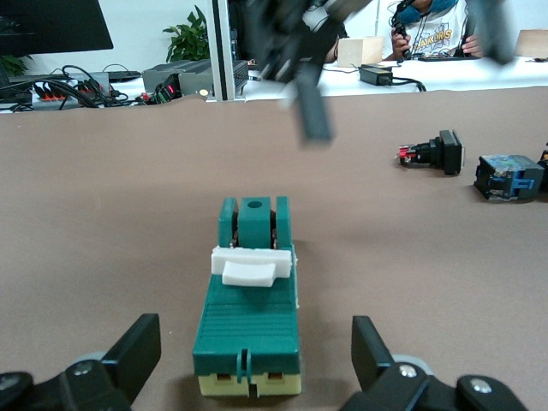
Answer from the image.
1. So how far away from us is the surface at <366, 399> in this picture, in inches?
~3.4 in
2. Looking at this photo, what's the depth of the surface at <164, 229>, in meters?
~0.268 m
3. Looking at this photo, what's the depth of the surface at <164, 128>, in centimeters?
~53.0 cm
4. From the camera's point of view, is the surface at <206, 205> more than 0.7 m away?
no
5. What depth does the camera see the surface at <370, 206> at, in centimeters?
~28.9 cm
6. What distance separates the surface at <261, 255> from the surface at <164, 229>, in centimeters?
~13.5 cm
